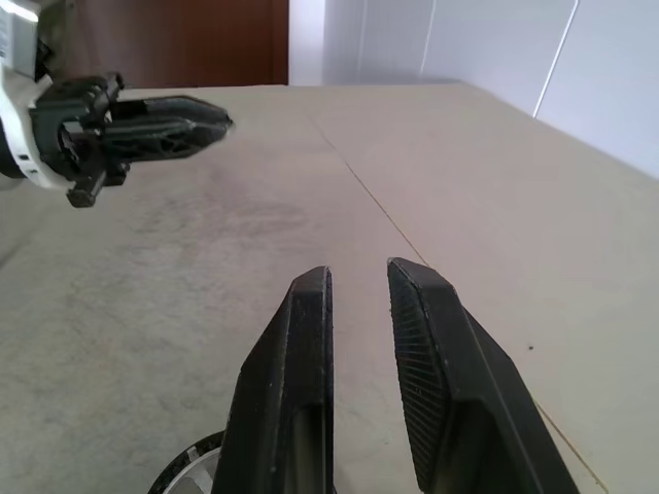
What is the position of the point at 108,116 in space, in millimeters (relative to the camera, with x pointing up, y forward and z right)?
(82, 253, -136)

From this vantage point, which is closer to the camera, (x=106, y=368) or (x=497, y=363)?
(x=497, y=363)

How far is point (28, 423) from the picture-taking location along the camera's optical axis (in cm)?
21.2

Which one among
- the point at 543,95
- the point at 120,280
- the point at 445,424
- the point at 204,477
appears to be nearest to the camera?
the point at 445,424

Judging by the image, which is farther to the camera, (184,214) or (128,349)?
(184,214)

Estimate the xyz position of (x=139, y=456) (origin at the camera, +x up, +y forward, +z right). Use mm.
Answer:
(-105, 202, -93)

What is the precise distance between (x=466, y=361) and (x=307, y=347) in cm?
2.5

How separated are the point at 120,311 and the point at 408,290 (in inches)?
10.09

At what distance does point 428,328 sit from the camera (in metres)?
0.07

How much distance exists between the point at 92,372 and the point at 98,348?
0.02m

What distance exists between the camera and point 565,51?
1.921 ft

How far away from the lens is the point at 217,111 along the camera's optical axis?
0.854ft

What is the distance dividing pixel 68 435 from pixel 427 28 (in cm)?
93.1

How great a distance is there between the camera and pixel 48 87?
24.3 cm

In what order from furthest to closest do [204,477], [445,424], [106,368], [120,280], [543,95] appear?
[543,95]
[120,280]
[106,368]
[204,477]
[445,424]

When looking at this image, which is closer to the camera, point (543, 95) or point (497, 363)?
point (497, 363)

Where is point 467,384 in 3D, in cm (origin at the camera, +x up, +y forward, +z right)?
(-2.0, 6.0, 2.1)

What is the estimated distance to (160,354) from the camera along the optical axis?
0.25m

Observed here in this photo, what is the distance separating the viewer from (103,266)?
0.32 m

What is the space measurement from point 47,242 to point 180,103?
18.0 cm

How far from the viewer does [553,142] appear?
591 mm

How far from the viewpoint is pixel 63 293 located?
0.29m

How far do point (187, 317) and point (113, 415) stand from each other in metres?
0.08
